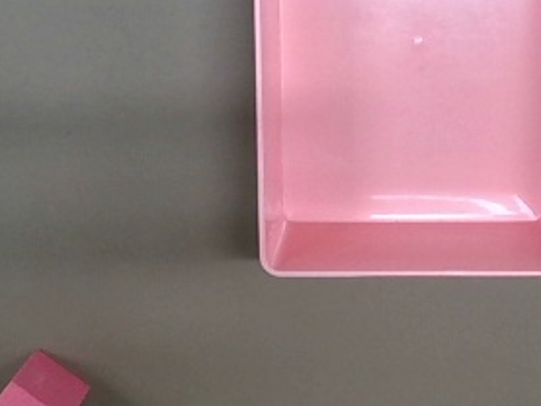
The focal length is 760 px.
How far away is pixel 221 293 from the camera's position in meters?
0.671

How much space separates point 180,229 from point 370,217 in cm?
16.2

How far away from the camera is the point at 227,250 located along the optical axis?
0.659 meters

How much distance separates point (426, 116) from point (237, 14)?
17.4 cm

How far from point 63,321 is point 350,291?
25.7cm

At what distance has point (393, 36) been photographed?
595 millimetres

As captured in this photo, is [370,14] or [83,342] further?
[83,342]

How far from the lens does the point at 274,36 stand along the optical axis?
581mm

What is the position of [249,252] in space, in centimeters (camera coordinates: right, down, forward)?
(-1.8, 4.2, 65.8)

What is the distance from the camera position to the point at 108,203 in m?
0.656

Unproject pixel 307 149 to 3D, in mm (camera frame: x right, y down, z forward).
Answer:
(31, -45, 628)

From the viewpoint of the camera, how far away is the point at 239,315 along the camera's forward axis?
0.676 meters

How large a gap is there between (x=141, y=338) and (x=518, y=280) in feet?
1.102

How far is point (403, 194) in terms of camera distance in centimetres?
63.2

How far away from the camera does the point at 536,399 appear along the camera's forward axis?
2.217 feet

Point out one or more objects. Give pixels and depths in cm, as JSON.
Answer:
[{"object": "pink bin", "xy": [262, 41], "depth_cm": 52.8}]

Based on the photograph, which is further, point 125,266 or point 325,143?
point 125,266

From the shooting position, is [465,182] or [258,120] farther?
[465,182]
